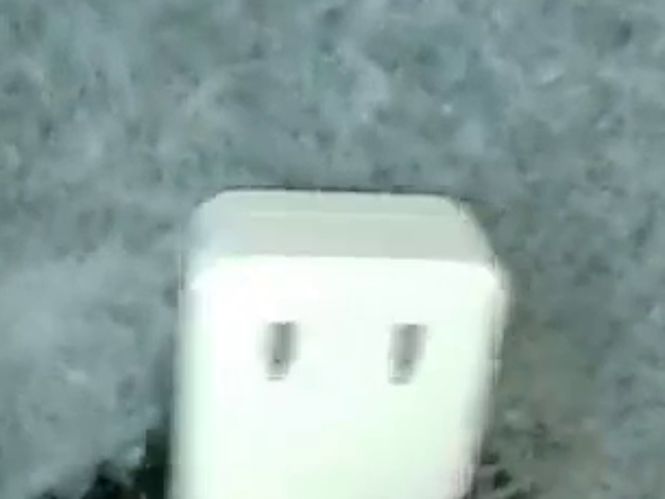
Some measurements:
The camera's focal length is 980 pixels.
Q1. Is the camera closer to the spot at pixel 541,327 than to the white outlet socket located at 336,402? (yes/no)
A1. no

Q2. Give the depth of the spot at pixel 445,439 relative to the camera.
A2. 10.3 cm

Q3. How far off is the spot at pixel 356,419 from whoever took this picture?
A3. 10.1 cm

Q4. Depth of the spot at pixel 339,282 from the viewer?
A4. 9.4 cm

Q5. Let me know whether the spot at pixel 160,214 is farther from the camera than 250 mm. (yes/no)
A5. no

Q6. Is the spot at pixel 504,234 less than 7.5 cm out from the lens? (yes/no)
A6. no

